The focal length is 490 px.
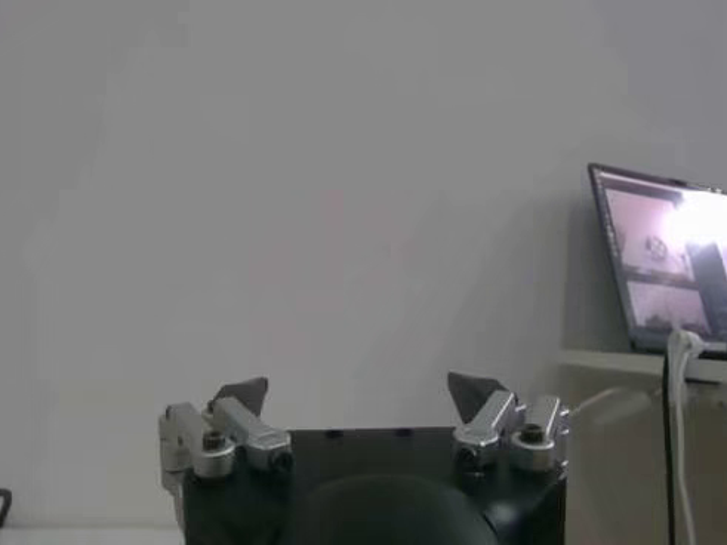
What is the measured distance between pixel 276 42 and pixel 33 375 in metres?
0.458

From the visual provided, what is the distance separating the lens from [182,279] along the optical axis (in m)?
0.530

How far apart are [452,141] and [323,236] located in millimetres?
223

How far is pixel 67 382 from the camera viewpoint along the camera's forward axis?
1.595 ft

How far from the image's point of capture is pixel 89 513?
476mm

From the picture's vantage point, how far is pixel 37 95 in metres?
0.498

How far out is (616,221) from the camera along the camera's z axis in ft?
2.102

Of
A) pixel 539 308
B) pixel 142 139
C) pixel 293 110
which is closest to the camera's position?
pixel 142 139

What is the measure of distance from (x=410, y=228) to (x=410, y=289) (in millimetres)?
77

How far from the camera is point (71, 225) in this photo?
50.1 centimetres

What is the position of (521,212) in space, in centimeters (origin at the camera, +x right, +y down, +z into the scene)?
(21.5, -8.1, 67.4)

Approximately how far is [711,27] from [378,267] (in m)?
0.738

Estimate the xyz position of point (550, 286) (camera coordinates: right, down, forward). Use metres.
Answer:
(0.253, 0.019, 0.670)

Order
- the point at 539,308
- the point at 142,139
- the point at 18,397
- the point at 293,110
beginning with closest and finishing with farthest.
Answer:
the point at 18,397, the point at 142,139, the point at 293,110, the point at 539,308

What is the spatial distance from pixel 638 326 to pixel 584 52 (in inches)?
16.95

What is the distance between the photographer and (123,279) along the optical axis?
20.17 inches

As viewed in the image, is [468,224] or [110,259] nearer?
[110,259]

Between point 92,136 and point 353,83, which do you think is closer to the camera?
point 92,136

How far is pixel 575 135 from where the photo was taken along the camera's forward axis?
0.722 meters

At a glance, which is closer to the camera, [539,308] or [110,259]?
[110,259]

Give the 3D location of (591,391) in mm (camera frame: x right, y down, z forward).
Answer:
(298, 156, 642)

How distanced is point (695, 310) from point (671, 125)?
13.23 inches

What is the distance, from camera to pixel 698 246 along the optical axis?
0.673 m
